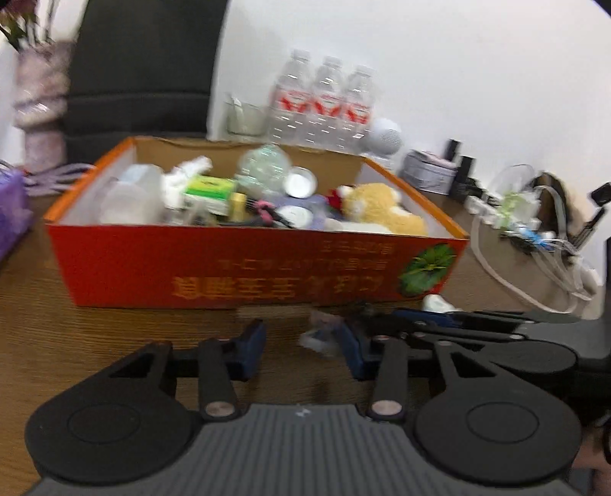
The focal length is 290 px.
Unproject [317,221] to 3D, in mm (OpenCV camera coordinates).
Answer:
(14, -40, 326)

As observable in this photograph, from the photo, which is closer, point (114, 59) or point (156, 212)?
point (156, 212)

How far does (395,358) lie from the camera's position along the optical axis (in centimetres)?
8.4

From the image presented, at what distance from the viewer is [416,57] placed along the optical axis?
19.10 inches

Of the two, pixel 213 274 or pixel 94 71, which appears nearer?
pixel 213 274

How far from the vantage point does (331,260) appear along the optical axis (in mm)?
193

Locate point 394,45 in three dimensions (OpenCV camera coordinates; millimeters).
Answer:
(191, -449, 463)

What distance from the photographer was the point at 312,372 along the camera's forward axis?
17.3 centimetres

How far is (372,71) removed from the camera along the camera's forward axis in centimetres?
49.4

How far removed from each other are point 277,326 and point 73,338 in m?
0.149

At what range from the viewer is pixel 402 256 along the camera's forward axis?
211 mm

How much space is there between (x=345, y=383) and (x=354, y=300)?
7.6 centimetres

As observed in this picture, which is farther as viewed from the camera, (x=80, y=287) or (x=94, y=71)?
(x=94, y=71)

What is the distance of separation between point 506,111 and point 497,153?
0.139m

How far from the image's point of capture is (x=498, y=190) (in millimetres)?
759

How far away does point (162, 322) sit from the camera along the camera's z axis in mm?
177

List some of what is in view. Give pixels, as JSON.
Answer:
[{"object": "clear crumpled wrapper", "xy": [319, 336]}]

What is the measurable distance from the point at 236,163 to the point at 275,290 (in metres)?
0.225
